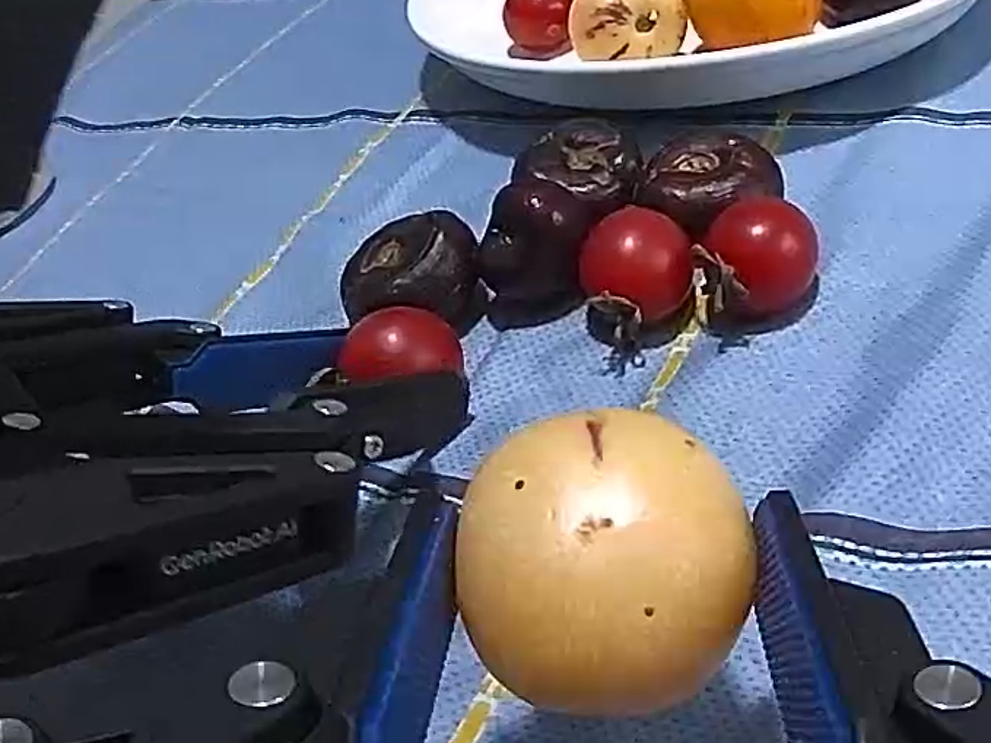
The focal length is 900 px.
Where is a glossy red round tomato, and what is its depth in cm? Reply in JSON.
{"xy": [387, 343], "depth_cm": 20.9}
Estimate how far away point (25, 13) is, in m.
0.094
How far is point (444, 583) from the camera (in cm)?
10.8
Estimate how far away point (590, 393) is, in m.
0.220
